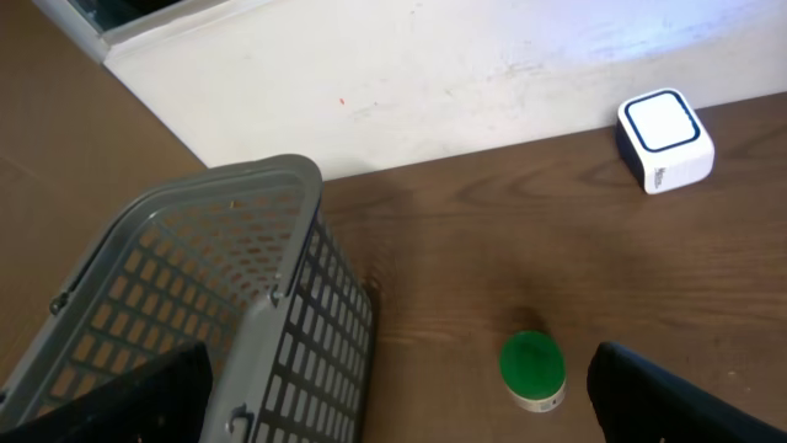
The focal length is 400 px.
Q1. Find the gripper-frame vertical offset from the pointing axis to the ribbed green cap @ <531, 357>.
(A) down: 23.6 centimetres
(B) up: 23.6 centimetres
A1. (A)

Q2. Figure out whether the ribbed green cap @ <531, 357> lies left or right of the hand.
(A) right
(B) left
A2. (A)

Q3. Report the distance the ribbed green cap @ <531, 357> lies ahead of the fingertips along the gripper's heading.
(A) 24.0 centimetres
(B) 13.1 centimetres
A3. (A)

